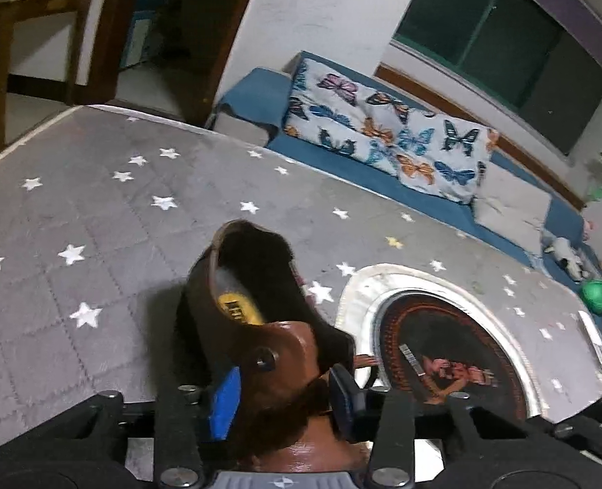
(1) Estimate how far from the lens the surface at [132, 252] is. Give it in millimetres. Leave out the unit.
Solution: 299
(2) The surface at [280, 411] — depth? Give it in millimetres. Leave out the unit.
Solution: 160
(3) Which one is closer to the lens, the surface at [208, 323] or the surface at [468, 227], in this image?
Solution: surface at [208, 323]
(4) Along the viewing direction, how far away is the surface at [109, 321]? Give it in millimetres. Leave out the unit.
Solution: 237
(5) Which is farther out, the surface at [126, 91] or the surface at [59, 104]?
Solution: surface at [126, 91]
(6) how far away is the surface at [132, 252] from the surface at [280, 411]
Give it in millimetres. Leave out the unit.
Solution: 212
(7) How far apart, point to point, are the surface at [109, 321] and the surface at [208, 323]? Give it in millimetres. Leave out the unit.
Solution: 95
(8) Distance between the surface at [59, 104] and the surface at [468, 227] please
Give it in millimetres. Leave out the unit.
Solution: 2550
